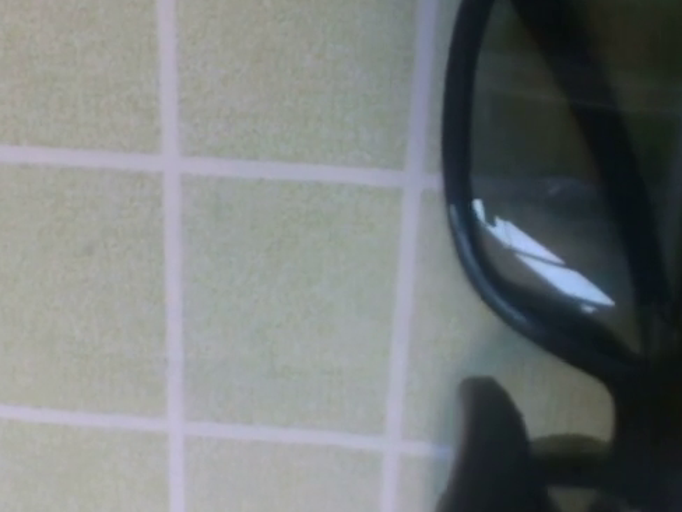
The point at (397, 434) or the point at (74, 32): which one is farther away from the camera?
the point at (397, 434)

Compute the depth of the point at (544, 234) in camera coordinates. Answer in mm.
roughly 133 millimetres

Distance of the point at (207, 241) from the lens? Answer in mm.
roughly 146 millimetres

